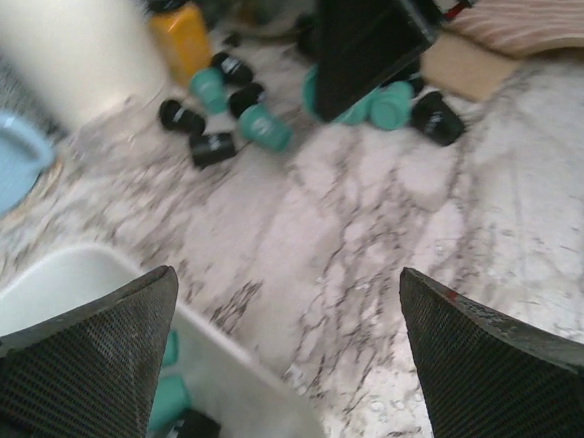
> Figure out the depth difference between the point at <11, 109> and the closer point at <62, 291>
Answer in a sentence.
It's 18.8 cm deeper.
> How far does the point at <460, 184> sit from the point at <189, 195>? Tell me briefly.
Just about 23.7 cm.
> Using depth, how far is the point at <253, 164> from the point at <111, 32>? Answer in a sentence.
It's about 17.9 cm.
